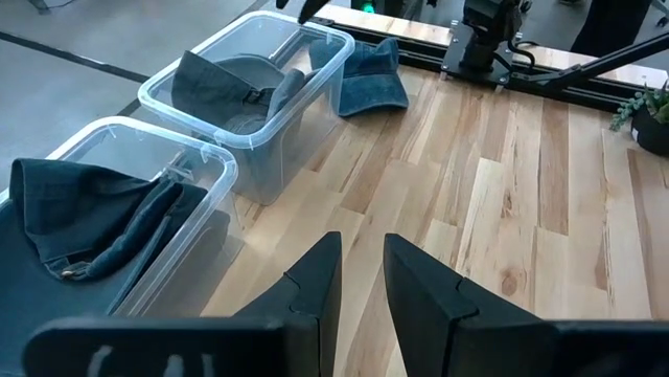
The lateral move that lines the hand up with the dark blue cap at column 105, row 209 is 25.9 cm left.
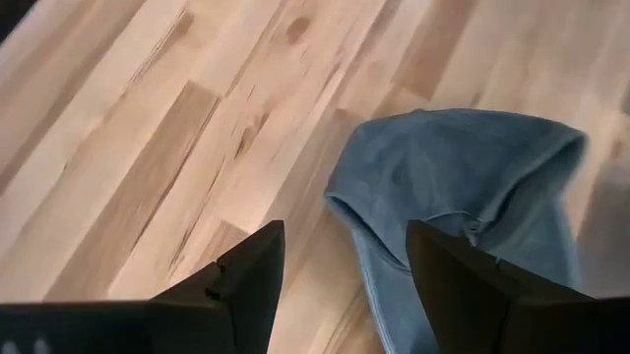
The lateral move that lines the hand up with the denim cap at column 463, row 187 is 11.6 cm right.
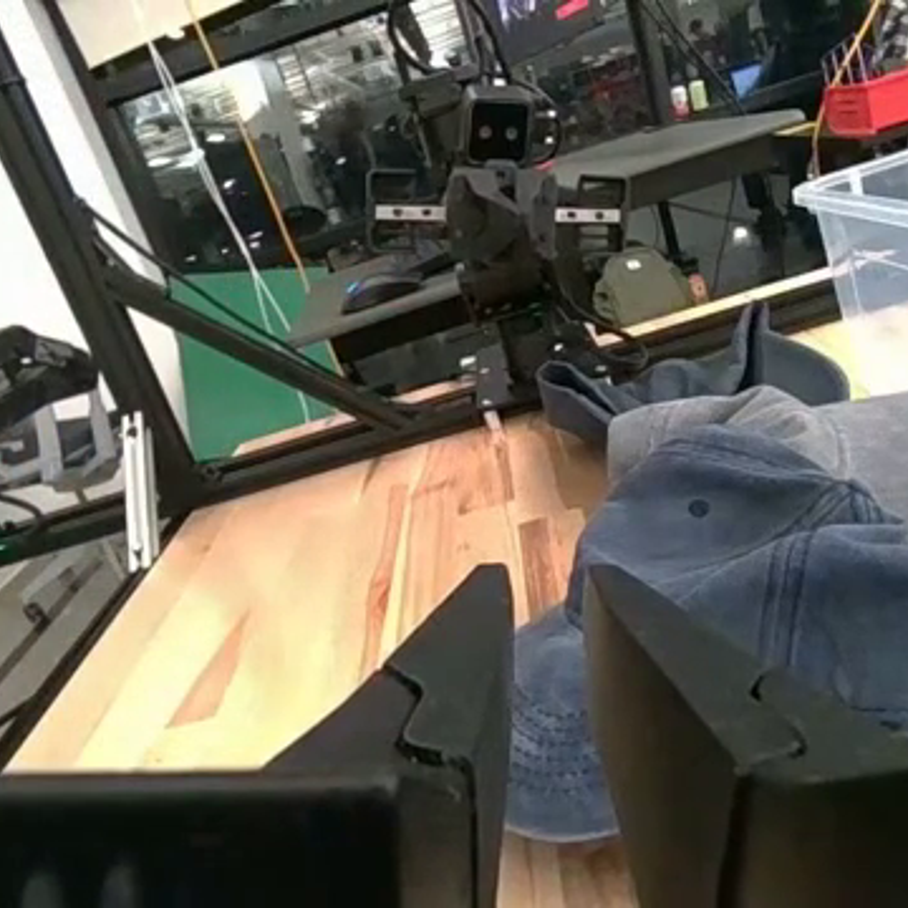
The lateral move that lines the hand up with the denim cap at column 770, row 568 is 9.0 cm right.
